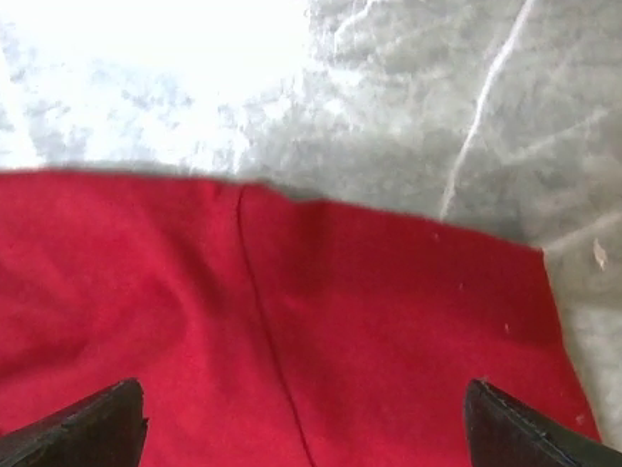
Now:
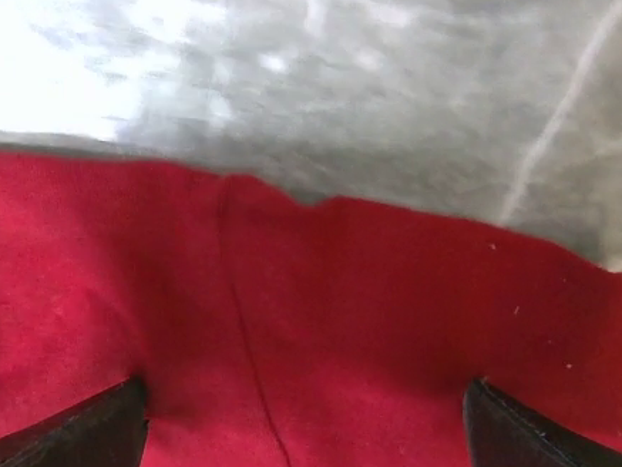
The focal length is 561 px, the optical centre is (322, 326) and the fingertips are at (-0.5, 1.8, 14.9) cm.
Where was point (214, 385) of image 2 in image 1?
[239, 346]
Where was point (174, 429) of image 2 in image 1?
[208, 382]
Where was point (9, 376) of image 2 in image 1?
[98, 336]
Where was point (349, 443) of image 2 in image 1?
[343, 402]
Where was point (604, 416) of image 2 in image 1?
[545, 380]
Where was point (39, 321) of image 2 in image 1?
[120, 293]
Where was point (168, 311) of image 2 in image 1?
[207, 285]
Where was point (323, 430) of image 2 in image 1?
[322, 388]
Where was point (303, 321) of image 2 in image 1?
[302, 293]
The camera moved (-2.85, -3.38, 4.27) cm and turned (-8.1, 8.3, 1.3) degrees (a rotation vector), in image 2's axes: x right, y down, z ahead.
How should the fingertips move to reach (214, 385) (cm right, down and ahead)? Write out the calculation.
Match in image 1: (239, 346)
Lens distortion: small
Without the rotation = (239, 346) rotated by (8.1, -8.3, -1.3) degrees = (152, 269)
Disparity in y = 269 − 385 = -116 px
Pixels from centre = 269 − 326 = -57 px
Depth = (focal length × move down − pixels from centre × move ahead) / disparity = (561 × (-3.38) − (-57) × 4.27) / (-116) = (-1896.18 − (-243.39)) / (-116) = -1652.79 / (-116) = 14.2 cm
Right of the camera = (x − centre x) × depth / focal length = (214 − 322) × 14.2 / 561 = -2.7 cm
Down from the camera = (y − centre y) × depth / focal length = (385 − 326) × 14.2 / 561 = 1.5 cm
Offset = (right, down, depth) − fingertips = (-2.7, 1.5, 14.2) − (-0.5, 1.8, 14.9) = (-2.2, -0.3, -0.7) cm
Is that point where the fingertips would close? maybe
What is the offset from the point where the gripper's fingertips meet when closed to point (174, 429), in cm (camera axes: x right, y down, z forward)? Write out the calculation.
Match in image 1: (208, 382)
Lens distortion: small
Without the rotation = (208, 382) rotated by (8.1, -8.3, -1.3) degrees = (121, 307)
Disparity in y = 307 − 429 = -122 px
Pixels from centre = 307 − 326 = -19 px
Depth = (focal length × move down − pixels from centre × move ahead) / disparity = (561 × (-3.38) − (-19) × 4.27) / (-122) = (-1896.18 − (-81.13)) / (-122) = -1815.05 / (-122) = 14.9 cm
Right of the camera = (x − centre x) × depth / focal length = (174 − 322) × 14.9 / 561 = -3.9 cm
Down from the camera = (y − centre y) × depth / focal length = (429 − 326) × 14.9 / 561 = 2.7 cm
Offset = (right, down, depth) − fingertips = (-3.9, 2.7, 14.9) − (-0.5, 1.8, 14.9) = (-3.4, 0.9, 0.0) cm
Is that point where the fingertips would close? maybe
